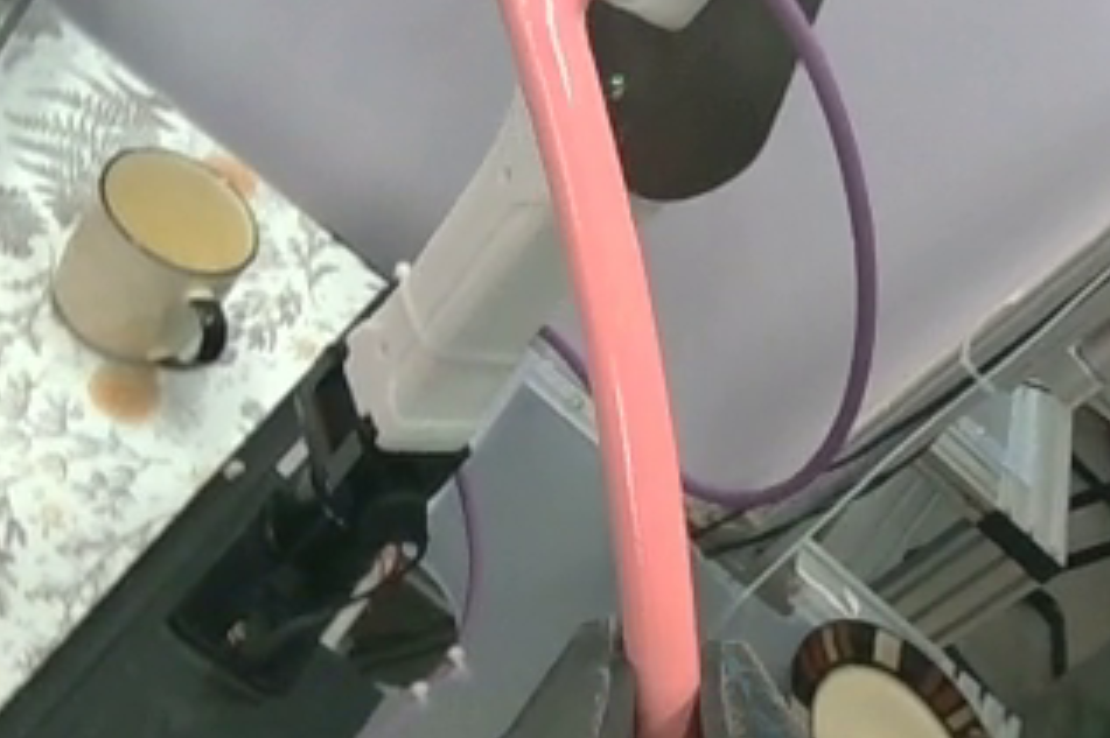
Operator: Is the mug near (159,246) too wide for gripper fingers that max out at 0.04 meters? Return a boolean.
Robot: true
Operator: Centring the mug horizontally in the frame: does it need to travel right or left?
Robot: right
